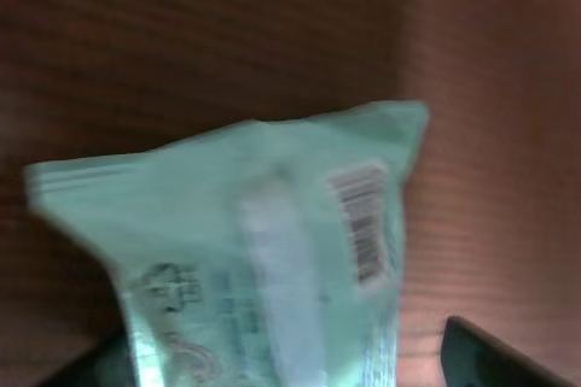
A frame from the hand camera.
Estimate how far the green packet sits to the left or right of the gripper tips. Use a full sentence.
Seen from the wrist camera, the green packet is offset from the fingertips by 0.8 centimeters left.
How far is the green packet from me, looking through this camera? Use a full sentence.
The camera sees the green packet at a depth of 8.1 centimeters.
